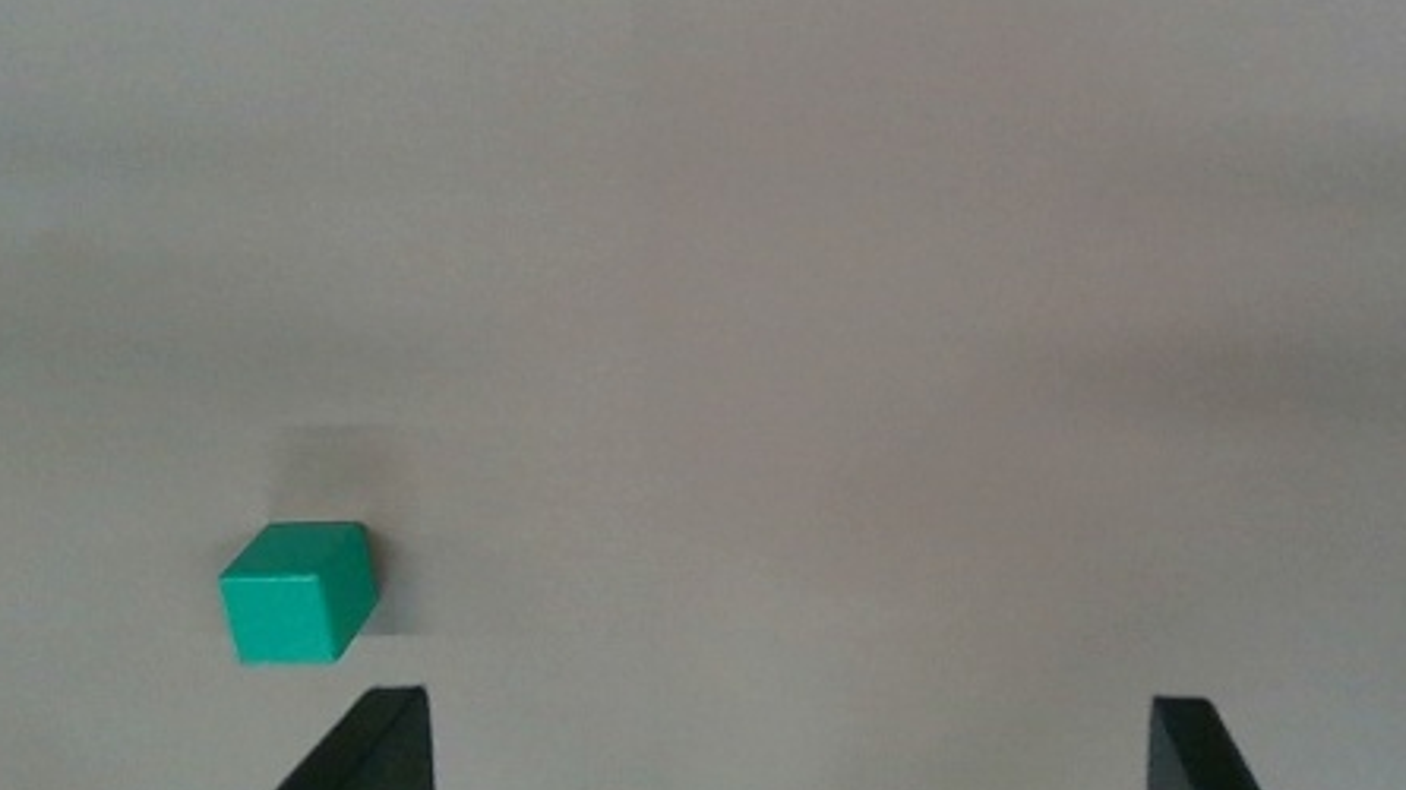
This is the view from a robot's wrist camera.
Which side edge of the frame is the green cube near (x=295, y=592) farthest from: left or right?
right
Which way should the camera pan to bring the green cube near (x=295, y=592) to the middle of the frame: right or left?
left
